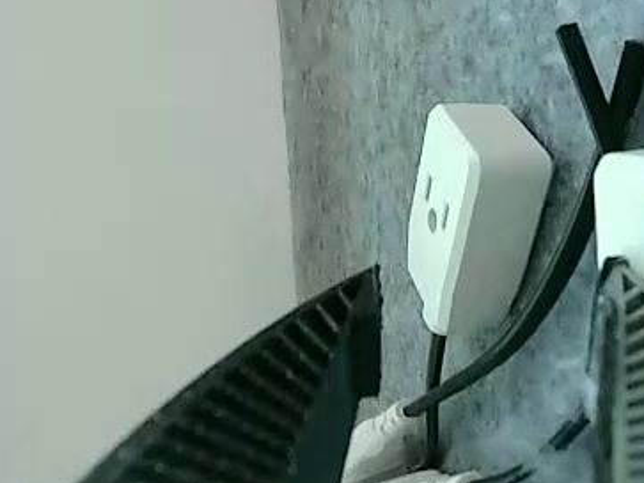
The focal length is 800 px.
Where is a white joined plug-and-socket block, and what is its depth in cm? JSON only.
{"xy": [481, 169], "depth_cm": 16.7}
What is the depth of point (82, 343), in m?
0.36
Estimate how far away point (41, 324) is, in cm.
36.1
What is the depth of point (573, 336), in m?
0.16
